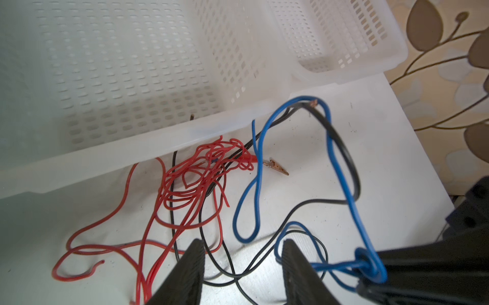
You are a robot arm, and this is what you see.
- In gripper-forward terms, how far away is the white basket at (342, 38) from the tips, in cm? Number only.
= 32.4
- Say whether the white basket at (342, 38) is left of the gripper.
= no
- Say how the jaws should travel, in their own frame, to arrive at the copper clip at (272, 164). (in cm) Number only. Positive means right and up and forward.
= [4.7, -4.6, 16.5]
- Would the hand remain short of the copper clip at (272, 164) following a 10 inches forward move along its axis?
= no
